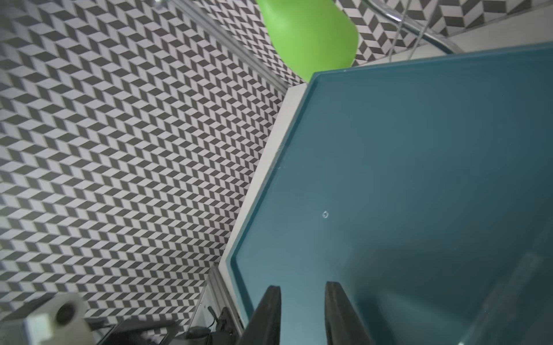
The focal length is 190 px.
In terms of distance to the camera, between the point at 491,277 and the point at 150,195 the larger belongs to the point at 150,195.
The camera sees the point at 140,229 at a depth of 646 millimetres.
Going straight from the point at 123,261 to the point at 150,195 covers 221 millimetres.
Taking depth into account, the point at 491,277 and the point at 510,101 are 70 millimetres apart.
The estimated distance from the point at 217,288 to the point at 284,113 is 655 millimetres.
